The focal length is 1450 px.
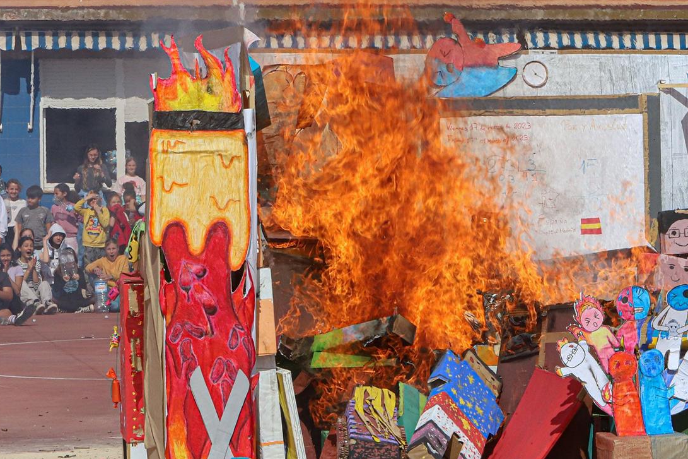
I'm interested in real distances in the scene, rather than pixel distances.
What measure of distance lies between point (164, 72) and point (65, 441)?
14142 millimetres

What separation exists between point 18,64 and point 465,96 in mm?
14040

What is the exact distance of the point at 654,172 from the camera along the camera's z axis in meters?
14.1

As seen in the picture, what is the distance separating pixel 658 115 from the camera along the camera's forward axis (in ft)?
46.2

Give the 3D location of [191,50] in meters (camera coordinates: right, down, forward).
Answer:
(-1.07, -1.26, 10.29)

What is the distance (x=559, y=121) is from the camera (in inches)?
556

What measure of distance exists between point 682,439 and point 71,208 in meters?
16.6

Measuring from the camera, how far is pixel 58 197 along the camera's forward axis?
2471cm

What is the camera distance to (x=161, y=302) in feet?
31.6

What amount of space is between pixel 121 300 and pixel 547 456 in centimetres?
310

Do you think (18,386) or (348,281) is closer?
(348,281)

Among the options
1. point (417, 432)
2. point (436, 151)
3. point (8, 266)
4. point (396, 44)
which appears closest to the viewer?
point (417, 432)

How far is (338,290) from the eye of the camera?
35.2 feet

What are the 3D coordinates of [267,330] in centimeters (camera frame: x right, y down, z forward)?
(-52, 68, 988)

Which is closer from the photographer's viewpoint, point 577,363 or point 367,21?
point 577,363

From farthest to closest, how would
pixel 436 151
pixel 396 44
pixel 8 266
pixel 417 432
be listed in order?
pixel 8 266 → pixel 396 44 → pixel 436 151 → pixel 417 432

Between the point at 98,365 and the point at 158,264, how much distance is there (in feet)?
25.6

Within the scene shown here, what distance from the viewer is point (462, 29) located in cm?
1416

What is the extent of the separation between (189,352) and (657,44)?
62.2ft

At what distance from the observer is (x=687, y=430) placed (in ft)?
31.7

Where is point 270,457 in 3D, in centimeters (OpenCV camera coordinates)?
(-49, 152, 981)

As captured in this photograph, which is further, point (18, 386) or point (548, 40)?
point (548, 40)

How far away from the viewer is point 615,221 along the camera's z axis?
14.0m
